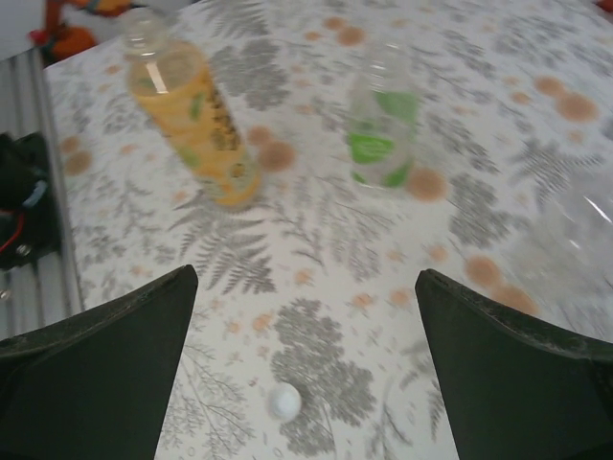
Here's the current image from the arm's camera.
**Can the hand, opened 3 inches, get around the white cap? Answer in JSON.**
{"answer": true}

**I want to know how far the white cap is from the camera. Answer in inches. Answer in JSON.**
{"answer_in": 12.7}

